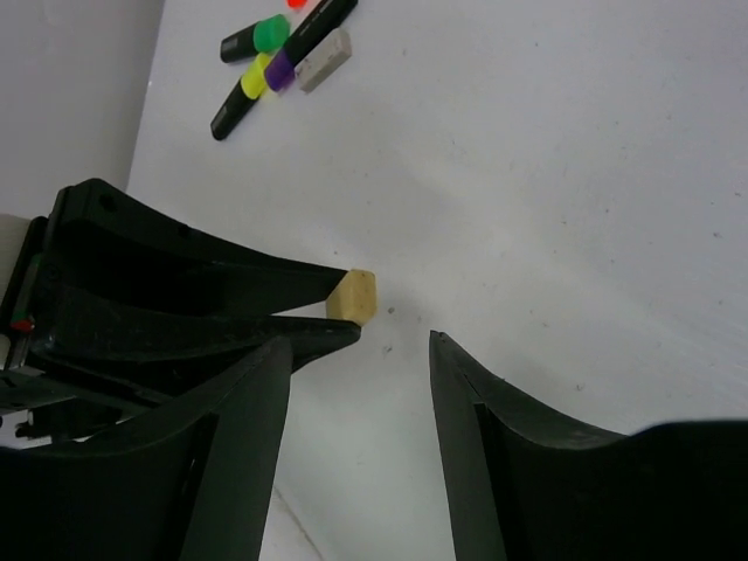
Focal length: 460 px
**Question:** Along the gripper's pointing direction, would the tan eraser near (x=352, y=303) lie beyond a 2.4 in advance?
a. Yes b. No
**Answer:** b

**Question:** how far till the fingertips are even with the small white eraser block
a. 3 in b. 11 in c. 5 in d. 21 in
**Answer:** b

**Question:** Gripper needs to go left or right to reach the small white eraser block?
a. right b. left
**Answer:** b

